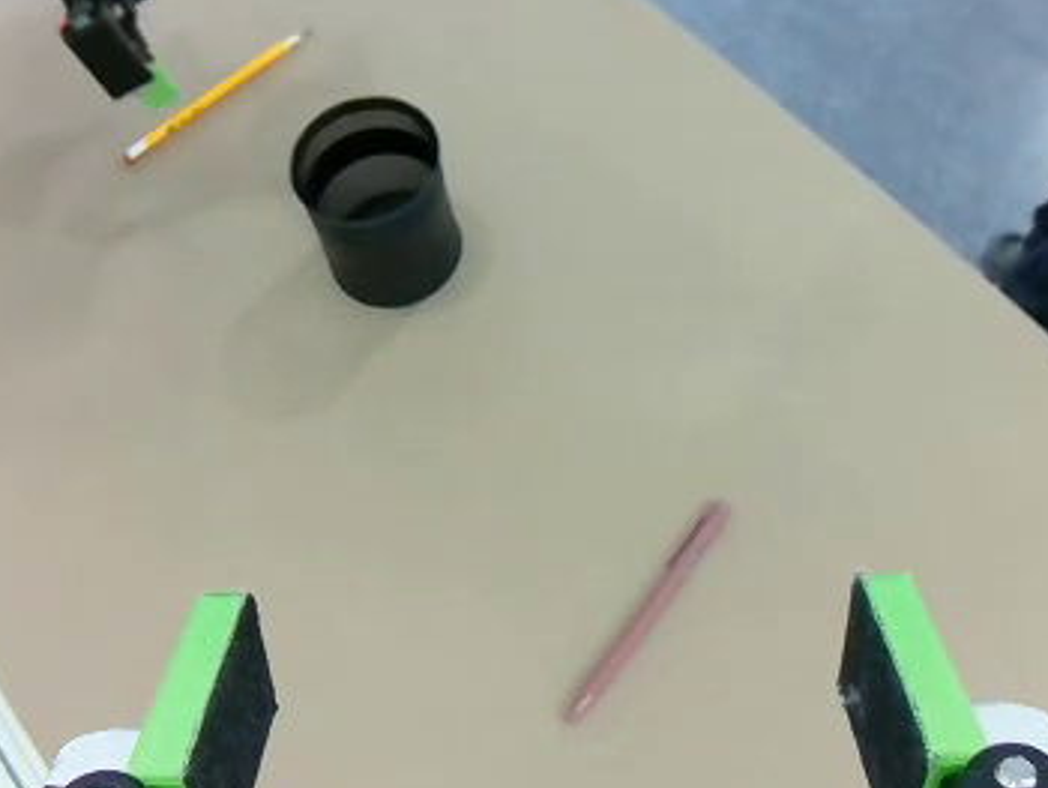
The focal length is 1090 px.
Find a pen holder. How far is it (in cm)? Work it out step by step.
Position in the image: (396, 238)
Edge pixels: (351, 100), (399, 307)
Size in the image = sqrt((399 - 351)**2 + (307 - 100)**2) = 212 px
True size ~ 12.2 cm
Depth = focal length * true size / size in the image = 1090 * 12.2 / 212 = 62.7 cm
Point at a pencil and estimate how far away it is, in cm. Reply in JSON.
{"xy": [276, 52], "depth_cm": 73.1}
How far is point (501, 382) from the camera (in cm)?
61.3
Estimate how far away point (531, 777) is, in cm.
51.3
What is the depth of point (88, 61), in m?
0.554
